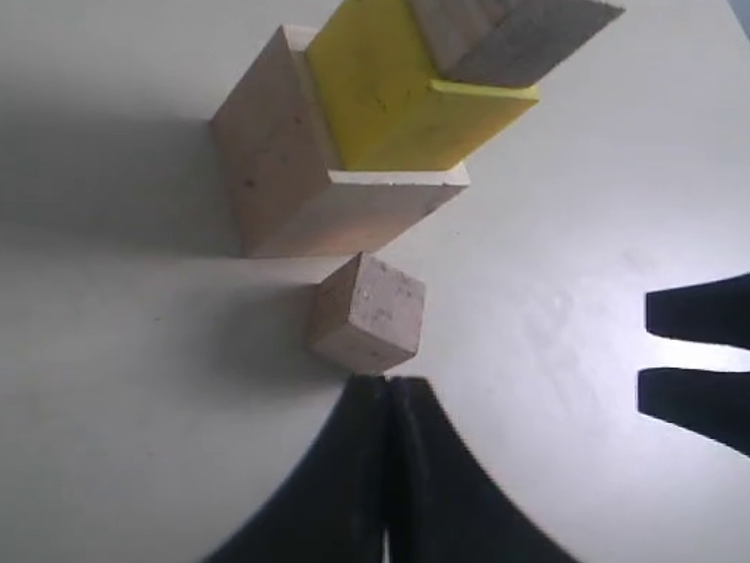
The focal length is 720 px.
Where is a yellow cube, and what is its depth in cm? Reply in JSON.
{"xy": [397, 118], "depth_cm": 26.5}
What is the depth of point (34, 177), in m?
0.298
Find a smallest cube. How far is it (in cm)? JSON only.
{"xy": [365, 328], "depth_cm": 31.2}
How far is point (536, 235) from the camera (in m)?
0.480
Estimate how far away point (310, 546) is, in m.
0.070
